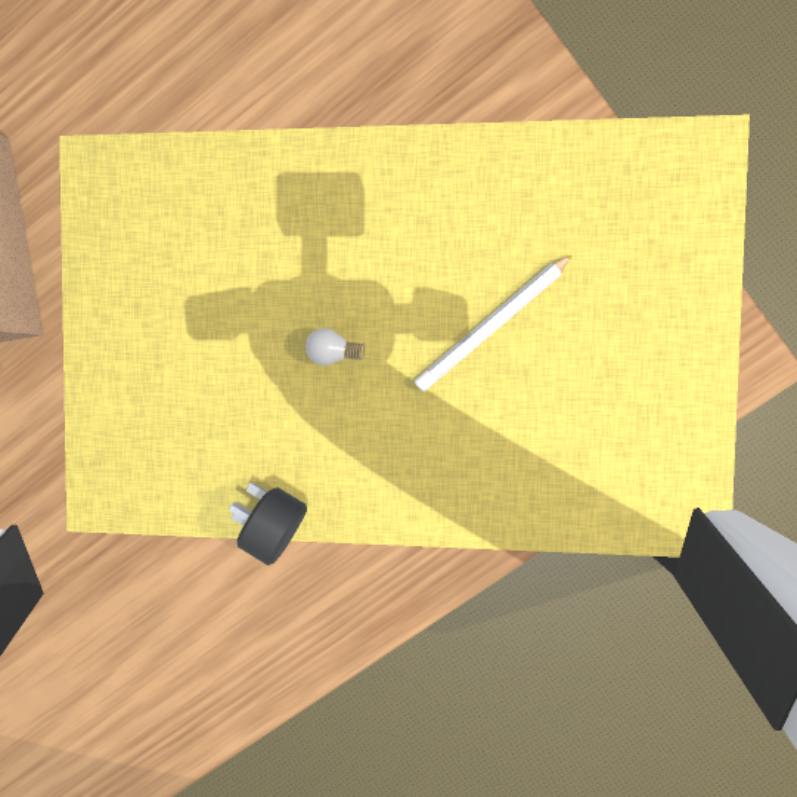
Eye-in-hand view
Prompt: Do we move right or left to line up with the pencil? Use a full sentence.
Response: The pencil lies to the gripper's right.

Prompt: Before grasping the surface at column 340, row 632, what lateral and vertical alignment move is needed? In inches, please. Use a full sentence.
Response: In the wrist camera view, aligning the jaws with the surface at column 340, row 632 takes a move of 1.0 inches to the left and 10.6 inches down.

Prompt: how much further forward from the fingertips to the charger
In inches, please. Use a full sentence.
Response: Only counting the approach direction, the charger is forward of the fingertip plane by 8.6 inches.

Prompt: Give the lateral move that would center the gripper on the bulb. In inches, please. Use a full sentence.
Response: I need to move sideways to line up with the bulb, and the move is 1.0 inches to the left.

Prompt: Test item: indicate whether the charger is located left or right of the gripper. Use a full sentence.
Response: In this image, the charger sits on the gripper's left.

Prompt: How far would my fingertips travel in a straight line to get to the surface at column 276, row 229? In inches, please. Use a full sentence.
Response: The gap between the jaw tips and the surface at column 276, row 229 is about 13.5 inches.

